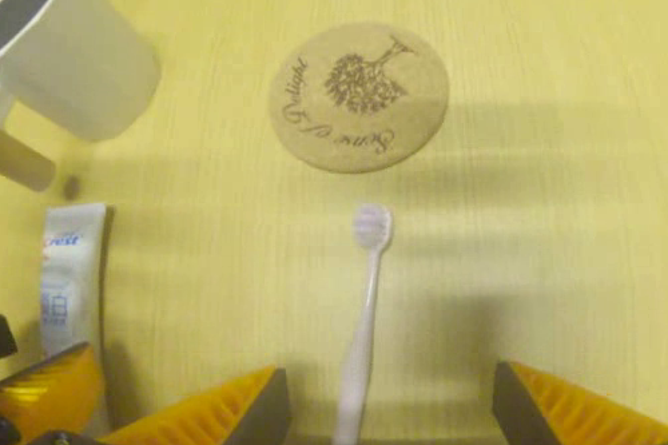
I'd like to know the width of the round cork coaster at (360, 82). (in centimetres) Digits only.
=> 9.3
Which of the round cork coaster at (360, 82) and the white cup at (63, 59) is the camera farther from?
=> round cork coaster
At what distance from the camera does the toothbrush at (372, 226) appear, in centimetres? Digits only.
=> 19.5
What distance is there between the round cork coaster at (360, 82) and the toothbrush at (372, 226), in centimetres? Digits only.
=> 8.9
